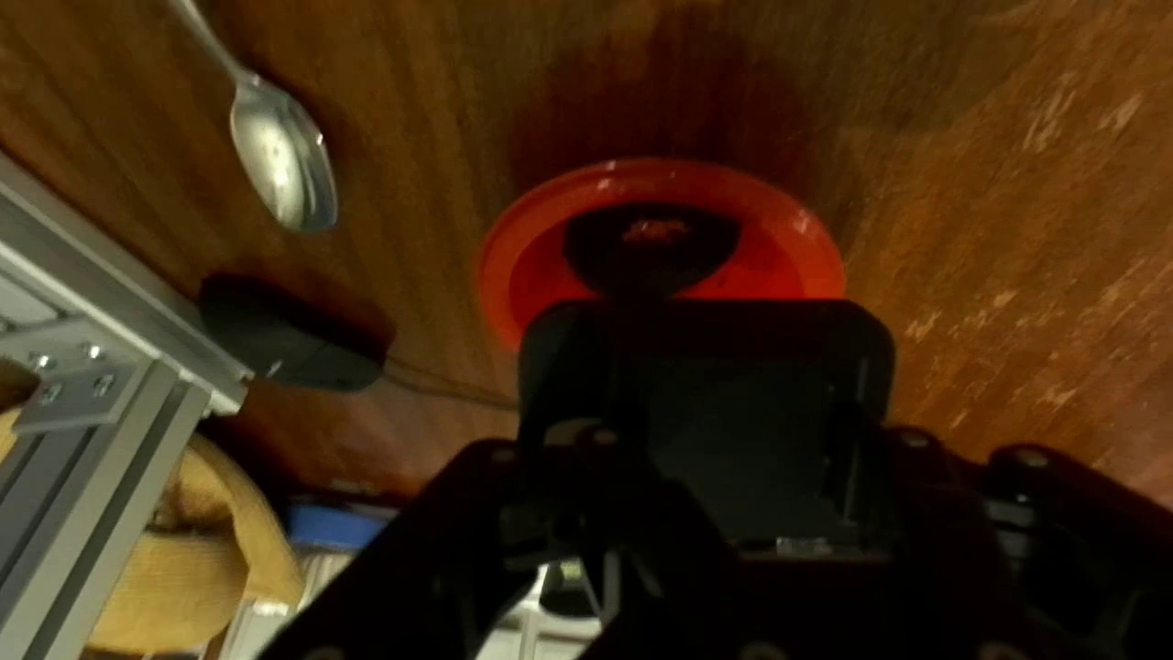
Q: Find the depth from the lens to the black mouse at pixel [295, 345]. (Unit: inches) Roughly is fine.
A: Approx. 15 in.
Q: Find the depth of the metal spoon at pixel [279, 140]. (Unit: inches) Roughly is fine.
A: Approx. 11 in.
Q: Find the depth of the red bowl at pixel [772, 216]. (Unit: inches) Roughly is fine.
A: Approx. 9 in.
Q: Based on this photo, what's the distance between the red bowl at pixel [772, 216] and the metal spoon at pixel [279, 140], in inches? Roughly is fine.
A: Approx. 8 in.
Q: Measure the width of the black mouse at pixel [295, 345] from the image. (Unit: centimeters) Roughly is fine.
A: Approx. 5 cm.
